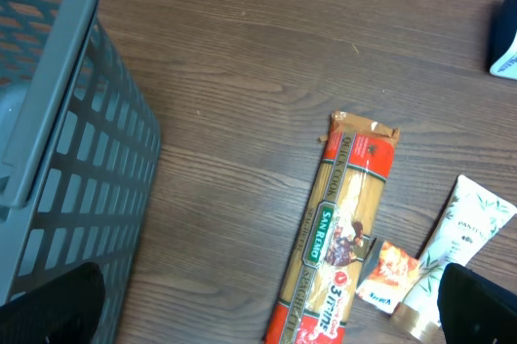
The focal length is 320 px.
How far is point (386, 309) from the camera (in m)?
0.370
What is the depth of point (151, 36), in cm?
45.3
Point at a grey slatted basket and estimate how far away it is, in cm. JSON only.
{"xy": [58, 133], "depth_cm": 16.3}
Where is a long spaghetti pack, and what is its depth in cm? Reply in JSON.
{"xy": [331, 248], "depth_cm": 37.1}
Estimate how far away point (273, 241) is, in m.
0.407
